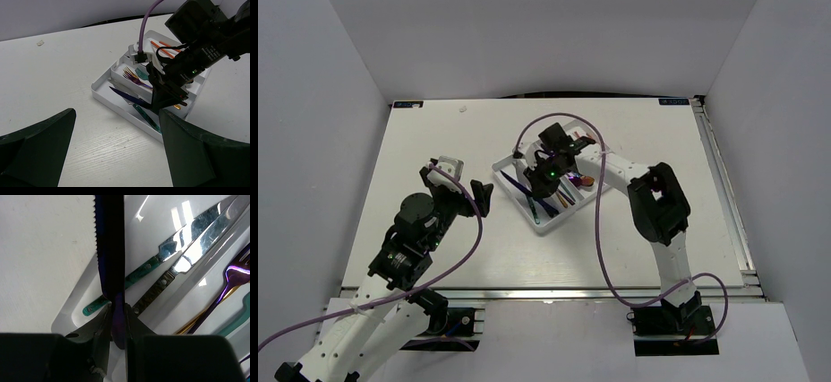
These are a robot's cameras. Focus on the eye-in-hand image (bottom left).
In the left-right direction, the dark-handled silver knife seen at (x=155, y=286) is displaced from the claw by 4 centimetres right.
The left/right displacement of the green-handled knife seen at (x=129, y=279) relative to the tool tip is 1 centimetre right.
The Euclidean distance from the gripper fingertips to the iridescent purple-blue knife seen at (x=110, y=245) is 6 centimetres.
